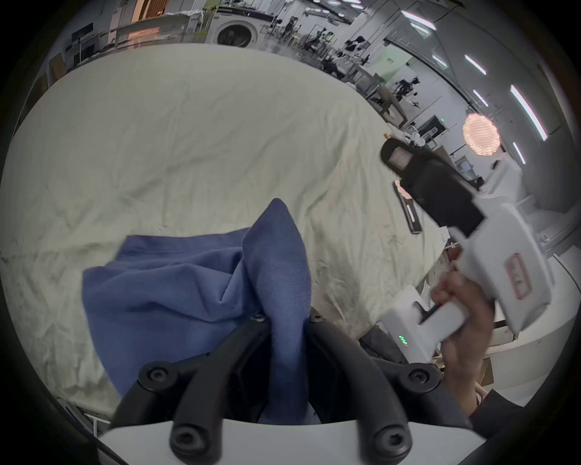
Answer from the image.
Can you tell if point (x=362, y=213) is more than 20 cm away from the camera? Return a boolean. True
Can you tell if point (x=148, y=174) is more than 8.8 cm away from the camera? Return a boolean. True
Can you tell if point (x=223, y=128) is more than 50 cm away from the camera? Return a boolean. False
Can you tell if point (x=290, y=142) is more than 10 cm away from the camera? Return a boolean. True
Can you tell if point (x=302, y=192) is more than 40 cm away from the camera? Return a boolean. False
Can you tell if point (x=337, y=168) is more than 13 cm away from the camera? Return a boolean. True
